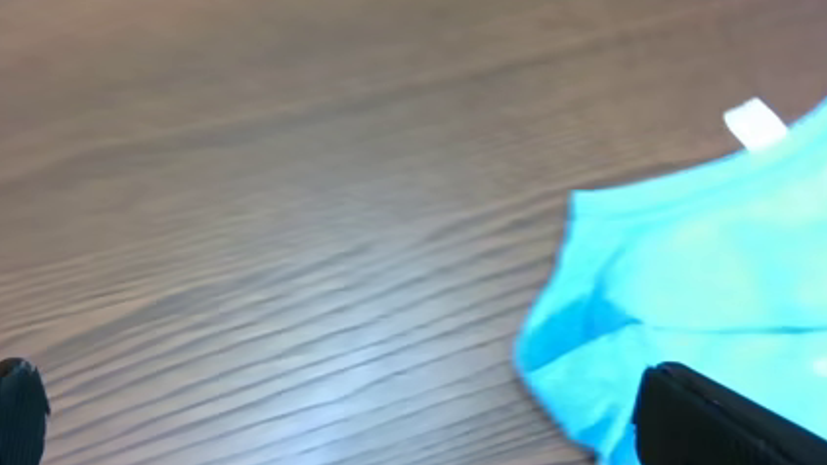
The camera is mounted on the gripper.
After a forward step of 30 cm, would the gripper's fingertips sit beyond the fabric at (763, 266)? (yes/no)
yes
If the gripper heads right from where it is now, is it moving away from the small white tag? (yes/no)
no
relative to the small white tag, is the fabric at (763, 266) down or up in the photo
down
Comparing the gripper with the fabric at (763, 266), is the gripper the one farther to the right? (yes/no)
no
